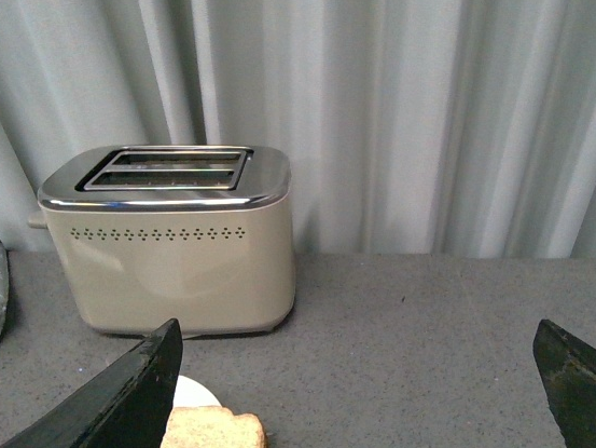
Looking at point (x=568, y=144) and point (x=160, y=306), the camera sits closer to point (x=160, y=306).
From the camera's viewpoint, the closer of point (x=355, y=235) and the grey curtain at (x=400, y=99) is the grey curtain at (x=400, y=99).
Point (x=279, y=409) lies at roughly 41.2 cm from the camera.
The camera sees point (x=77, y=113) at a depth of 55.8 cm.
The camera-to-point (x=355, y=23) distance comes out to 52.7 cm.
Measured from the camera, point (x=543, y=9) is 47.1 cm away.
